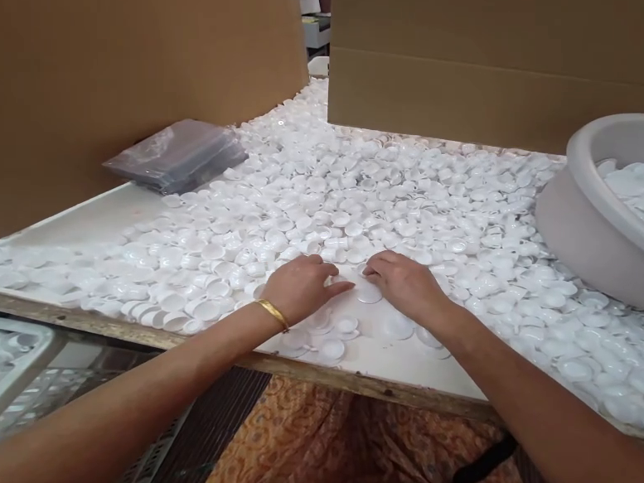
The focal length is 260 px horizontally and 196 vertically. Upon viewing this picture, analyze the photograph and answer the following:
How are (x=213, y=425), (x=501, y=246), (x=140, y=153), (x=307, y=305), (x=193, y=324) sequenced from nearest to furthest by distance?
1. (x=307, y=305)
2. (x=193, y=324)
3. (x=501, y=246)
4. (x=140, y=153)
5. (x=213, y=425)

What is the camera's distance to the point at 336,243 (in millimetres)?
413

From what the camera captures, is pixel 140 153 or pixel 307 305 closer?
pixel 307 305

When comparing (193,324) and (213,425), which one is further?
(213,425)

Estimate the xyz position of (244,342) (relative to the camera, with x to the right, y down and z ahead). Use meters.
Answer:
(-0.068, 0.120, 0.243)

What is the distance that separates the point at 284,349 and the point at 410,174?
0.439 m

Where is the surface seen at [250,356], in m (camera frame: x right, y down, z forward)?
(-0.080, 0.173, 0.307)

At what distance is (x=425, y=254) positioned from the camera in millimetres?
376

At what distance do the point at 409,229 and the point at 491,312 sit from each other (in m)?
0.201

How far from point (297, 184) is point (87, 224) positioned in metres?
0.382

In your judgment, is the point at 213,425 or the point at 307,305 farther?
the point at 213,425

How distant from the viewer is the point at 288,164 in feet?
1.773

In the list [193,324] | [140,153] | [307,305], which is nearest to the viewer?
[307,305]

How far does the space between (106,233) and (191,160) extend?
21.5 cm

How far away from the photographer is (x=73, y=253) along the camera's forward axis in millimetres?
437

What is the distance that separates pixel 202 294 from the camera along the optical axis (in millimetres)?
368

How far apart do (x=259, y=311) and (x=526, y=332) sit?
33.3cm

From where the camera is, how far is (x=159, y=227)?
18.26 inches

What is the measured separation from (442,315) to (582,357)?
21.2cm

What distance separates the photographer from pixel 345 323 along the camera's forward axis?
1.108 ft

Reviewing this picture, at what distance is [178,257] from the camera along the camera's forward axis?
0.413 meters

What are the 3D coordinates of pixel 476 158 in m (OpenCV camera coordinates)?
(0.309, -0.220, 0.495)

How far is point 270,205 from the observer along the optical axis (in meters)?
0.478
